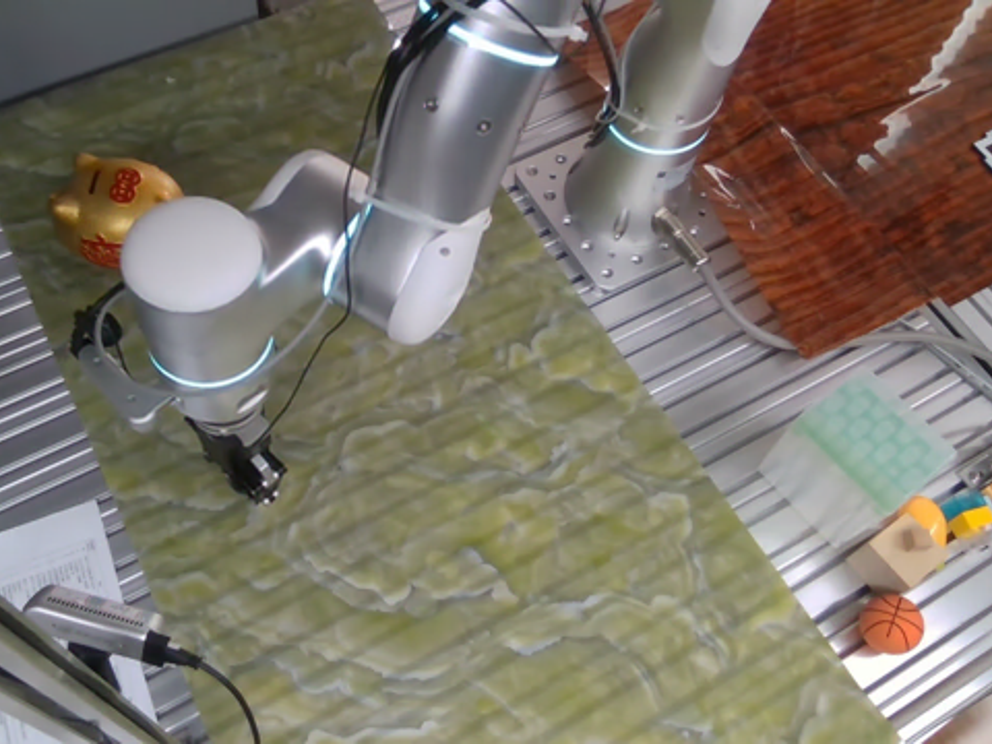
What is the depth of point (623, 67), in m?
1.03
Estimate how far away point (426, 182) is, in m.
0.66
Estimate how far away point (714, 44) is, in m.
0.94
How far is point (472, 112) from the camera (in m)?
0.62
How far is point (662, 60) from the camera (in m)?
0.98
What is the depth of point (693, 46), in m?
0.95
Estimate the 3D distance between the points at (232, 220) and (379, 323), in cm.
14.4
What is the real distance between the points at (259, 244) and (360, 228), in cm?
8.4
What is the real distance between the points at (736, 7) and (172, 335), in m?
0.60
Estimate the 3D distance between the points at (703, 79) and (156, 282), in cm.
63.9
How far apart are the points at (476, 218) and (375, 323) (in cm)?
11.3
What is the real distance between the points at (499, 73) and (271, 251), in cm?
19.7
